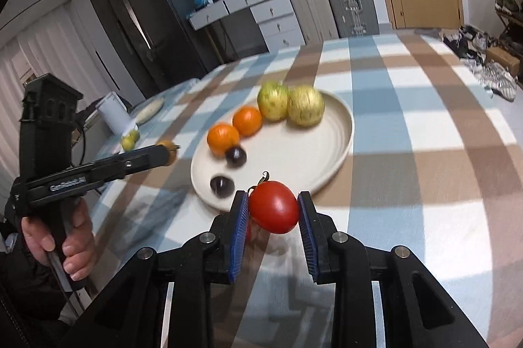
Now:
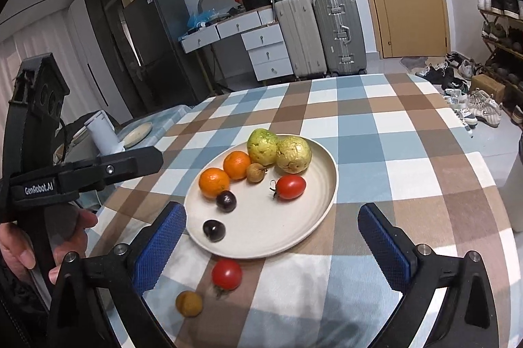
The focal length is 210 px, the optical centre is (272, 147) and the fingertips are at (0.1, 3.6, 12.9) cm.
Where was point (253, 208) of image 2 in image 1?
[265, 162]
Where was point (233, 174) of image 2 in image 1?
[243, 128]
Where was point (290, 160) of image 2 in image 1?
[302, 109]
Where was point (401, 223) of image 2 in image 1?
[423, 174]
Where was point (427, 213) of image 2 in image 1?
[450, 165]
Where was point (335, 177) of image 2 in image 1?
[350, 126]
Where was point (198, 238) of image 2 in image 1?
[205, 195]
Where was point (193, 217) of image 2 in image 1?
[200, 176]
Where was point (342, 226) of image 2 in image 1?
[360, 175]
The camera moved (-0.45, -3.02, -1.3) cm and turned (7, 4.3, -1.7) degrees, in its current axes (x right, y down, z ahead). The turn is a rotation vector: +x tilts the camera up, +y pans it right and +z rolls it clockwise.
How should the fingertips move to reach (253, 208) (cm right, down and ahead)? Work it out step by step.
In image 1: (265, 162)
Lens distortion: too large to triangulate
Estimated depth: about 25.5 cm
Right of the camera: about -2.3 cm
Down from the camera: about 7.7 cm
From the fingertips = (right, down, depth) - fingertips = (-2.3, 7.7, 25.5) - (0.1, 3.6, 12.9) = (-2.4, 4.1, 12.6) cm
Between the fingers? no
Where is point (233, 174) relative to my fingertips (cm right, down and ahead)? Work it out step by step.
In image 1: (243, 128)
Lens distortion: small
With the camera's turn undone = (243, 128) rotated by (-7, -4.3, 1.7) degrees = (227, 153)
Disparity in y = 153 - 174 = -21 px
Pixels from centre = 153 - 147 = 6 px
Depth = (focal length * move down - pixels from centre * move ahead) / disparity = (210 * (-3.02) - 6 * (-1.3)) / (-21) = (-634.2 - (-7.8)) / (-21) = -626.4 / (-21) = 29.8 cm
Right of the camera = (x - centre x) * depth / focal length = (233 - 272) * 29.8 / 210 = -5.5 cm
Down from the camera = (y - centre y) * depth / focal length = (174 - 147) * 29.8 / 210 = 3.8 cm
From the fingertips = (right, down, depth) - fingertips = (-5.5, 3.8, 29.8) - (0.1, 3.6, 12.9) = (-5.6, 0.2, 16.9) cm
Between the fingers? no
